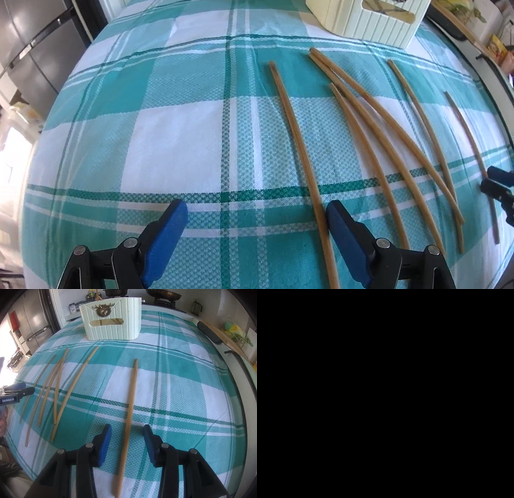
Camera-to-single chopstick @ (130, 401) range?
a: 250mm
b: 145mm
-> b
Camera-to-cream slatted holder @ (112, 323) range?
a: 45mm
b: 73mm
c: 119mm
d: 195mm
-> d
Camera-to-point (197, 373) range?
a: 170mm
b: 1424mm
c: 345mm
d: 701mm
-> a
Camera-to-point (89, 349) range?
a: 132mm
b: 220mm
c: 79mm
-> b
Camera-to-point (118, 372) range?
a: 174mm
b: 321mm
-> a
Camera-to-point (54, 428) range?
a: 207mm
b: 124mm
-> b
